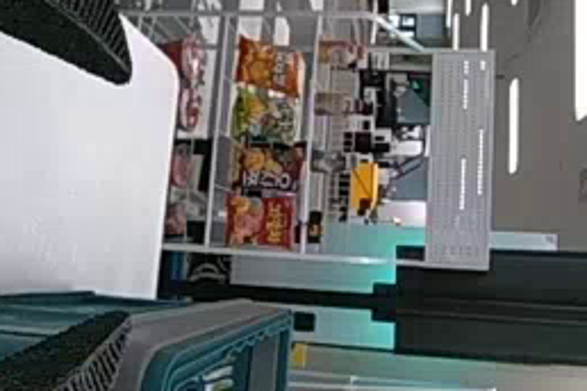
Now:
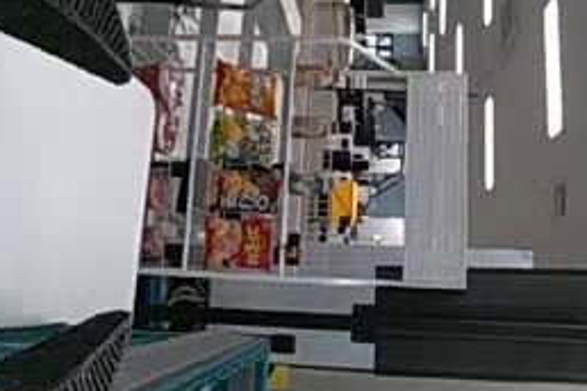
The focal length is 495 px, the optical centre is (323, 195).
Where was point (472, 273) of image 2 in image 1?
[494, 255]
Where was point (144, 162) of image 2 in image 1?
[168, 134]
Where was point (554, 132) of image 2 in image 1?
[581, 115]
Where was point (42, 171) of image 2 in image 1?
[68, 139]
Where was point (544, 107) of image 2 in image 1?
[572, 89]
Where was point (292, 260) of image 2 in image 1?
[313, 238]
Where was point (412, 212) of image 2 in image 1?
[435, 192]
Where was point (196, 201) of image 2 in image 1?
[219, 178]
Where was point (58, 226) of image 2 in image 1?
[84, 194]
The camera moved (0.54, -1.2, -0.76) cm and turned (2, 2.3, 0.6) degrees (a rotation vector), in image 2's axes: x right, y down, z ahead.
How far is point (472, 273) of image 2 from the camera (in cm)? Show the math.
In image 1: (494, 255)
Lens distortion: small
Without the rotation = (494, 255) rotated by (-2, -2.3, -0.6) degrees = (474, 270)
Parallax in y = 270 − 273 = -3 px, too small to triangulate
Depth ≈ 157.7 cm
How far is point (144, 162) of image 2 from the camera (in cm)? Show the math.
In image 1: (168, 134)
Lens distortion: small
Without the rotation = (168, 134) rotated by (-2, -2.3, -0.6) degrees = (146, 153)
Parallax in y = 153 − 162 = -9 px, too small to triangulate
Depth ≈ 70.7 cm
